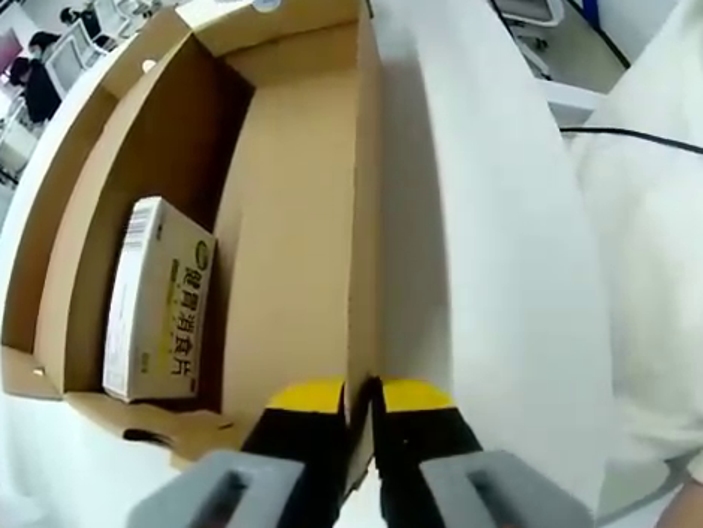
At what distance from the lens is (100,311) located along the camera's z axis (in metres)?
0.141

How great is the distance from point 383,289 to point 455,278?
0.145ft

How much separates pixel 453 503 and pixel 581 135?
305 millimetres

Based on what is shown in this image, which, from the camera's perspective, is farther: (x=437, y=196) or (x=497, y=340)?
(x=437, y=196)

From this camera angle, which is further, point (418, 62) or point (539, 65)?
point (539, 65)

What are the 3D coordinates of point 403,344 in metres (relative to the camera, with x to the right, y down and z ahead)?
(0.030, 0.047, 0.178)

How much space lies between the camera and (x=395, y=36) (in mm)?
267

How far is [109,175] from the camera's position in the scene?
14.7cm

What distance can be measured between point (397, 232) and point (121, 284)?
0.569 feet

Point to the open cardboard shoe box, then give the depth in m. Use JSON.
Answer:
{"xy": [304, 162], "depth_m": 0.222}

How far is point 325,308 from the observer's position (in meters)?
0.186

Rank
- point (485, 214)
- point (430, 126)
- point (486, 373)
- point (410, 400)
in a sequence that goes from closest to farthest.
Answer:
point (410, 400)
point (486, 373)
point (485, 214)
point (430, 126)

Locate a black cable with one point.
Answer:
[691, 148]

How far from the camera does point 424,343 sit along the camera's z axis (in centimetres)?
17.6

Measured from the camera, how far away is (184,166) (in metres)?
0.212

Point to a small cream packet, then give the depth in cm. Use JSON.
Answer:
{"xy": [156, 304], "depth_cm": 15.7}

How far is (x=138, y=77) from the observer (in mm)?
234

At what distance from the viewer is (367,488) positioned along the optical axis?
6.11 inches

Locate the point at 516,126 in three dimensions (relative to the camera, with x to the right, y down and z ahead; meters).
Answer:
(0.130, -0.106, 0.206)

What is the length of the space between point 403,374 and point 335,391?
8.5cm
